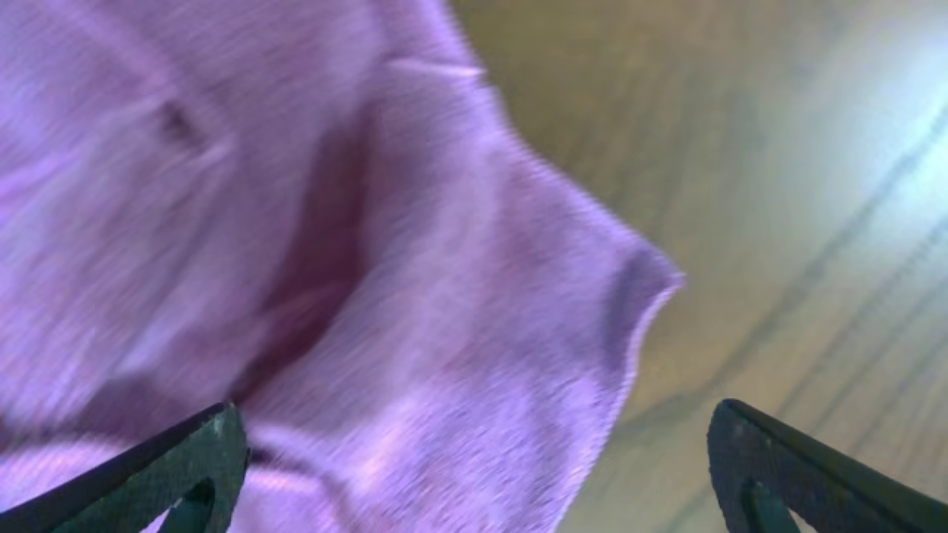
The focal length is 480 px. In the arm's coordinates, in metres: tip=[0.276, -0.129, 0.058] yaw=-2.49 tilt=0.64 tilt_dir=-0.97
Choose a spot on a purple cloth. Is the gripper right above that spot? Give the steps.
Purple cloth: pixel (301, 246)
Spot straight below the gripper: (462, 409)
Offset right in the picture ≈ -0.055 m
Offset up in the picture ≈ 0.055 m
Picture right, in the arm's axes = (cos(yaw), sin(yaw)) = (cos(-2.49), sin(-2.49)) = (-0.795, -0.606)
Picture up, in the arm's axes = (-sin(yaw), cos(yaw)) = (0.606, -0.795)
Move = offset right * picture right + offset up * picture up = -0.055 * (-0.795, -0.606) + 0.055 * (0.606, -0.795) = (0.077, -0.010) m
New position = tip + move = (0.276, -0.129) + (0.077, -0.010) = (0.353, -0.139) m
Distance to move = sqrt(0.077^2 + (-0.010)^2) = 0.078 m
Lined up (within 0.02 m)? 0.078 >= 0.02, so no
